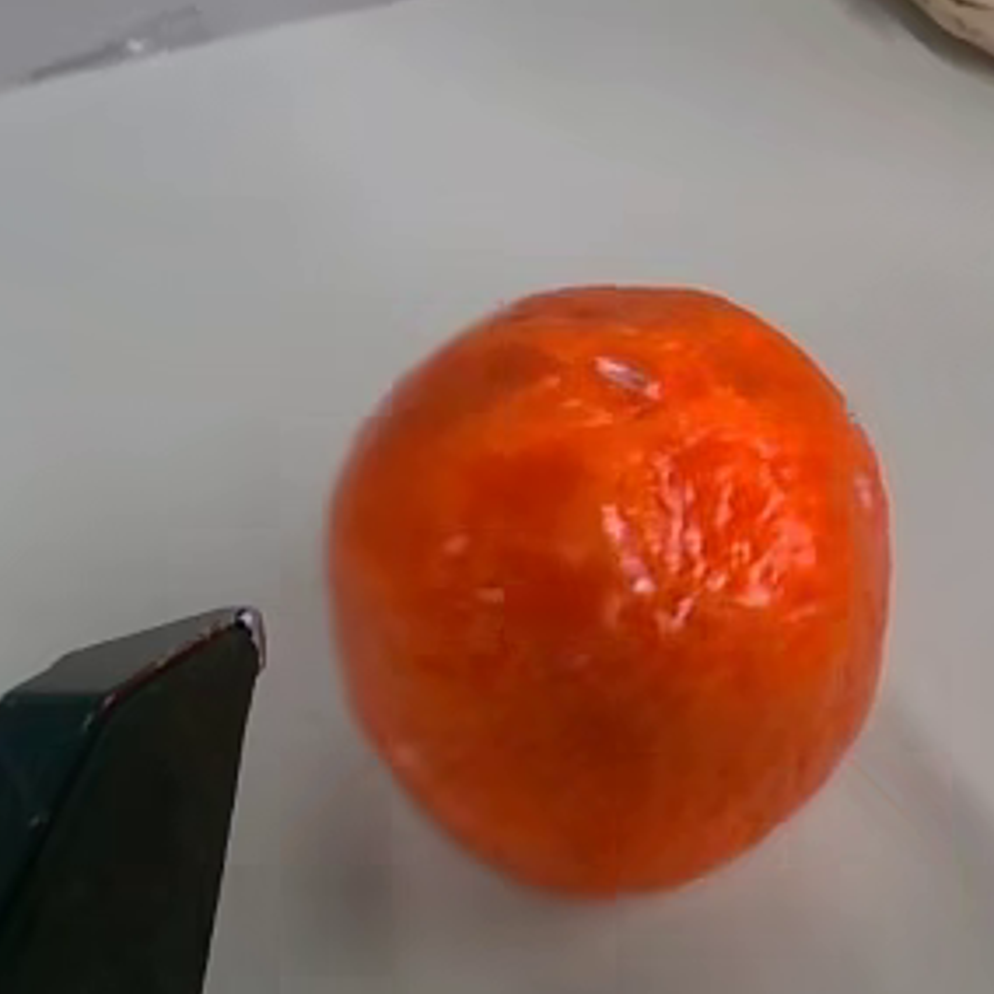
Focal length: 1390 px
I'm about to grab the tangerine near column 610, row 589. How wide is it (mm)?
approximately 62 mm
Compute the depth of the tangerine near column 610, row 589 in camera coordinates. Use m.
approximately 0.137 m
